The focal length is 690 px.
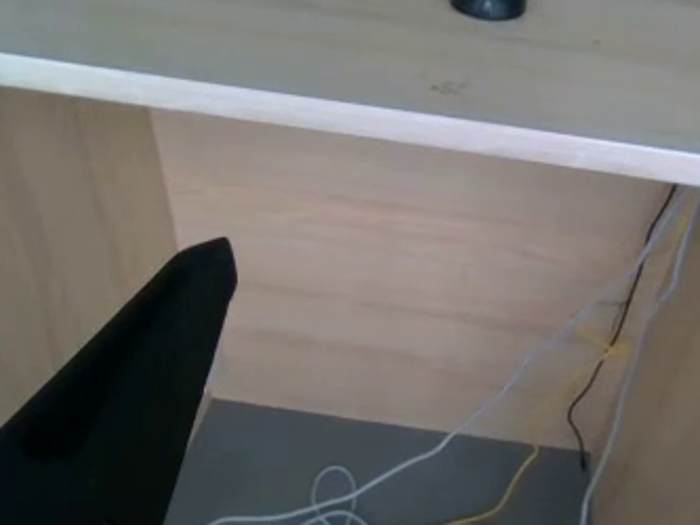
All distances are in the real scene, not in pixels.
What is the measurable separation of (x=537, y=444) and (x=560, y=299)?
36.0 centimetres

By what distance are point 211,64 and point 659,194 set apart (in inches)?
26.21

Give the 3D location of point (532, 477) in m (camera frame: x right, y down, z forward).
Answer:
(0.321, 0.380, 1.170)

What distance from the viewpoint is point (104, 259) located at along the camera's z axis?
2.889 feet

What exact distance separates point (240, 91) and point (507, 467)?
99.5 centimetres

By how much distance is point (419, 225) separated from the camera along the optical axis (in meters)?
0.96

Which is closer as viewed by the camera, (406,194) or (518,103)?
(518,103)

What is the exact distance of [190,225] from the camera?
1.04 meters

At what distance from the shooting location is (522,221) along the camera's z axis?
923 millimetres

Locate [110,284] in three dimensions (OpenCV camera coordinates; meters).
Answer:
(-0.287, 0.030, 0.905)

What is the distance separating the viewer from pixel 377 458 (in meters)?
1.21

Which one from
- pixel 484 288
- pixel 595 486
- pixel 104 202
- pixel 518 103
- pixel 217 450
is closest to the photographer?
pixel 518 103

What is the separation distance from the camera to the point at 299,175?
94.6 cm

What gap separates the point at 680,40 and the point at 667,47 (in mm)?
18

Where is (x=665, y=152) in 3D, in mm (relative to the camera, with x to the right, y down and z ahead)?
(157, -55, 330)

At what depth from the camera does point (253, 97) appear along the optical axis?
0.36m

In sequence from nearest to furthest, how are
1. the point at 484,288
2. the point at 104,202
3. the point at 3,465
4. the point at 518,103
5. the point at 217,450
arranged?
1. the point at 3,465
2. the point at 518,103
3. the point at 104,202
4. the point at 484,288
5. the point at 217,450

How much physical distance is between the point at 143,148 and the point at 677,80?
2.263 ft

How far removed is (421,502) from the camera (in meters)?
1.16

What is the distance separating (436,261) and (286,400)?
17.16 inches

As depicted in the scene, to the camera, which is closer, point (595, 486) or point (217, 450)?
point (595, 486)

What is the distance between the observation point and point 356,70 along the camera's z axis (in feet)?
1.25

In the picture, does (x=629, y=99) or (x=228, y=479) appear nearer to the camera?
(x=629, y=99)
